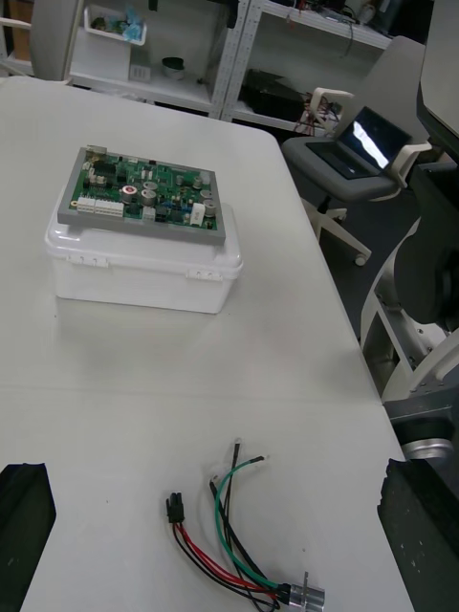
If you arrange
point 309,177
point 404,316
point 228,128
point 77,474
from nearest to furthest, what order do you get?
point 77,474
point 404,316
point 228,128
point 309,177

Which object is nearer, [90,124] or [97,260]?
[97,260]

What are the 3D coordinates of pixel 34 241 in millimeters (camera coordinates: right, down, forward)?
(-297, -98, 579)

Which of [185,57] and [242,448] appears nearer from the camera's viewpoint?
[242,448]

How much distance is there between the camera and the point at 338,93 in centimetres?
180.4

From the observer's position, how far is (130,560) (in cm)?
33.9

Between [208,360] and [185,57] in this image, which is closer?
[208,360]

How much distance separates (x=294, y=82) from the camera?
9.533ft

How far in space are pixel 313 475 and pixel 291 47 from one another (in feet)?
10.205

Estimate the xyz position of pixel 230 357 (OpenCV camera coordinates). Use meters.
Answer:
(0.006, 0.074, 0.528)

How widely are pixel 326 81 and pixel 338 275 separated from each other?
6.188 ft

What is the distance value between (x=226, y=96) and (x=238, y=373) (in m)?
2.606

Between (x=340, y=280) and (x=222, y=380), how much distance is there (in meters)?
1.560

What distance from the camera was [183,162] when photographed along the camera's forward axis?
884 millimetres

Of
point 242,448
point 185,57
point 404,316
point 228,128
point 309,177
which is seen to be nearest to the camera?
point 242,448

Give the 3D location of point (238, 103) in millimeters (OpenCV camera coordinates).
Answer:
(90, -1478, 2740)

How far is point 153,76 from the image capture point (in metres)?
2.708

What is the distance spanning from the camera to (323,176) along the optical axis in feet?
5.367

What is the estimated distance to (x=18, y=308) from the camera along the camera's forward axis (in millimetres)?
490

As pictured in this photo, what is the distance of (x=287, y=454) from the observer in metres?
0.451

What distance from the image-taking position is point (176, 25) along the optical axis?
8.283ft

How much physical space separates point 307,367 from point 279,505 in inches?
7.95

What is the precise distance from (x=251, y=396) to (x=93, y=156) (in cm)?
38.4
